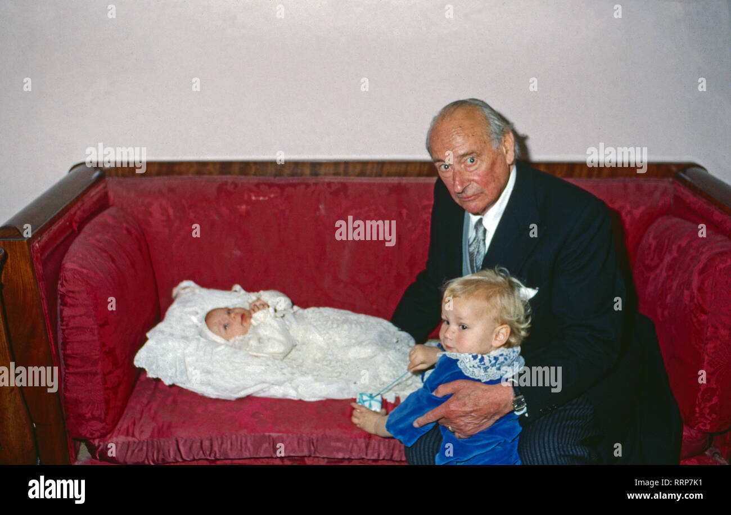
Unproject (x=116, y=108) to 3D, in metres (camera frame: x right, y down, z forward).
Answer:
(-0.94, -0.56, 2.47)

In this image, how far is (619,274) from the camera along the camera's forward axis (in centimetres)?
183

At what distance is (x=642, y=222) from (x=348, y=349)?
44.6 inches

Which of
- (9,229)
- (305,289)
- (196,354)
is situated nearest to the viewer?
(9,229)

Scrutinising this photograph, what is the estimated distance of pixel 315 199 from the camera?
92.3 inches

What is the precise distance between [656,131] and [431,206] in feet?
3.10

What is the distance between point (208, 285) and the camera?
2.41m

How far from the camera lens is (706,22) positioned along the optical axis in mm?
2379

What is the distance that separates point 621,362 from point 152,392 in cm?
144

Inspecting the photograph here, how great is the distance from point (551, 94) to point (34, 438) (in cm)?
208

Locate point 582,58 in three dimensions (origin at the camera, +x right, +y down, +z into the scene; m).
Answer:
(0.81, -0.74, 2.41)

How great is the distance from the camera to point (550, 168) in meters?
2.40

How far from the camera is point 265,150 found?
8.23 ft

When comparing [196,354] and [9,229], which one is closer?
[9,229]

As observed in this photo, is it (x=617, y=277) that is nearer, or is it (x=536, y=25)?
(x=617, y=277)

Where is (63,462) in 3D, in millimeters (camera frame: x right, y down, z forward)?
(-892, 608, 1925)

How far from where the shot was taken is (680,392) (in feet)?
6.38

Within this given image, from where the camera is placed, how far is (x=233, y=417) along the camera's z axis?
6.45ft

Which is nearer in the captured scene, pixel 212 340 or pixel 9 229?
pixel 9 229

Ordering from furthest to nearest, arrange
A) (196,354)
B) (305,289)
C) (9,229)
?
(305,289) > (196,354) > (9,229)

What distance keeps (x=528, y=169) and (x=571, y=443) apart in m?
0.78

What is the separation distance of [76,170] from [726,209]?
7.16ft

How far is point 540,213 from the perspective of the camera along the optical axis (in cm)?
185
